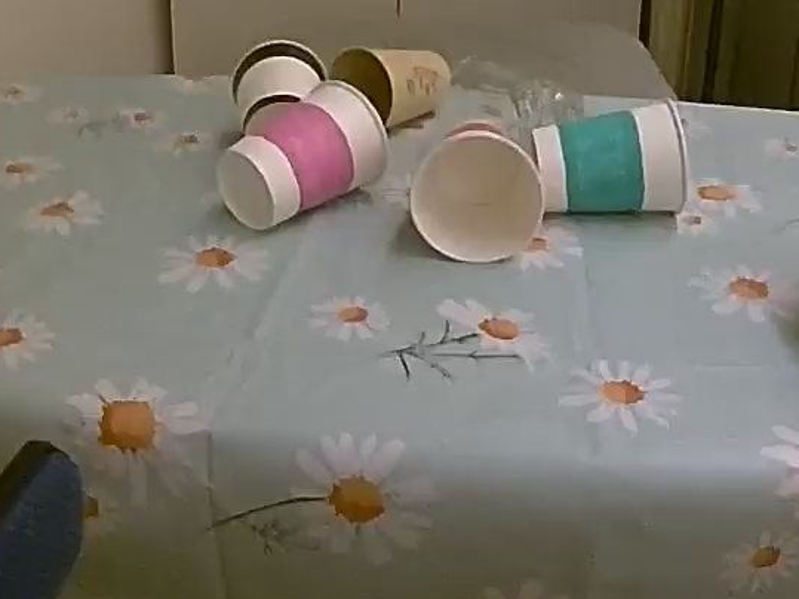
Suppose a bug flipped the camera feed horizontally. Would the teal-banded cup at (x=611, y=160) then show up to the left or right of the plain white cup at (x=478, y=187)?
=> left
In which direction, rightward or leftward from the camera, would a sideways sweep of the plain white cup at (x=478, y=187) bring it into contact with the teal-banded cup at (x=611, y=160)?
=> rightward
